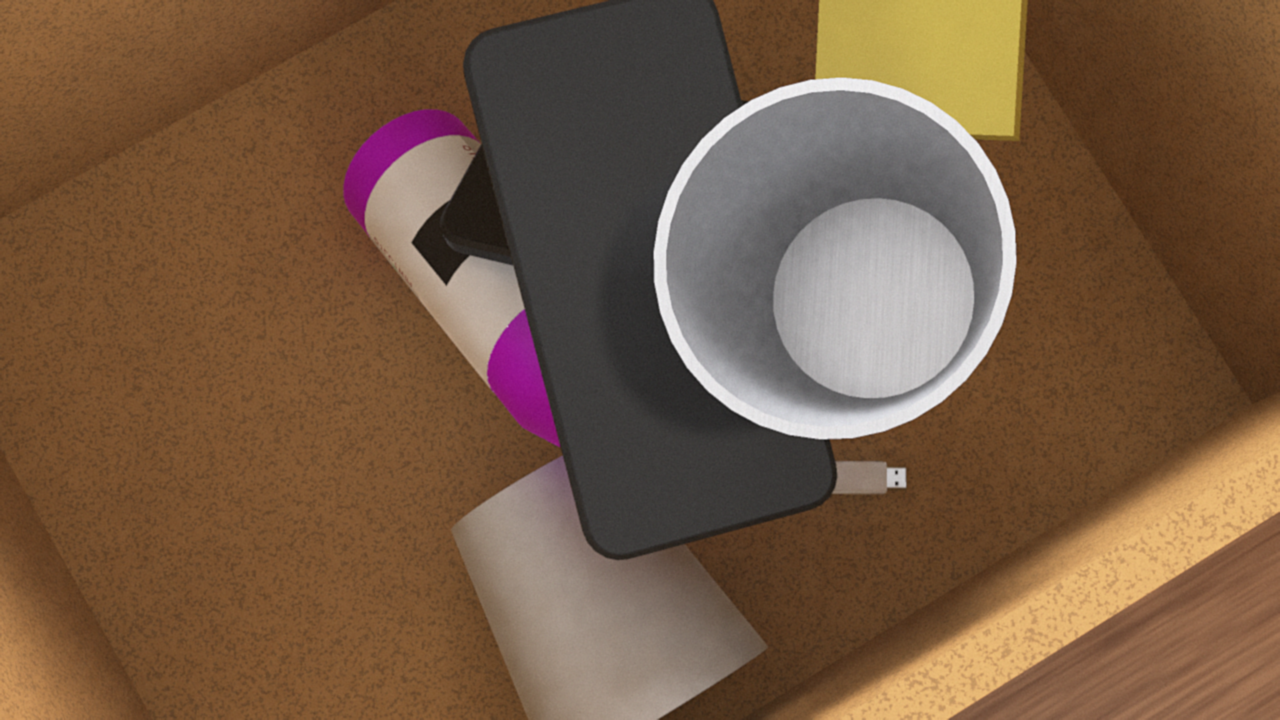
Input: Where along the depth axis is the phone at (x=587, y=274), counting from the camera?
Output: 59.0 cm
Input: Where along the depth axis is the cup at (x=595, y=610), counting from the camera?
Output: 62.1 cm
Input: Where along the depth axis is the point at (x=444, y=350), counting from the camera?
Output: 70.6 cm
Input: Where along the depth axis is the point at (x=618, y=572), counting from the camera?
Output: 62.5 cm
